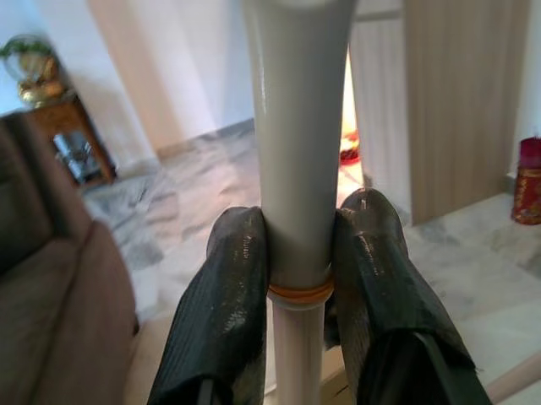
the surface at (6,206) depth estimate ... 78.9 cm
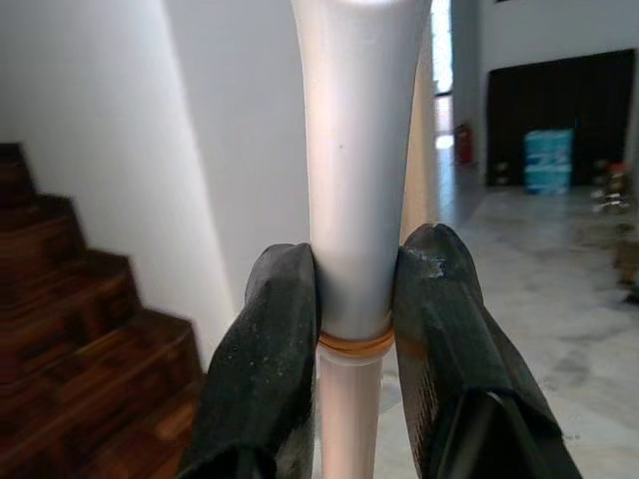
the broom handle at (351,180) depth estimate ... 7.7 cm
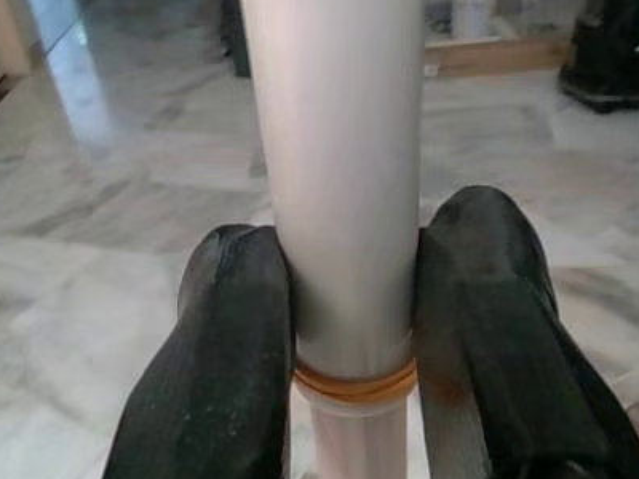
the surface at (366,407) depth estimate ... 10.2 cm
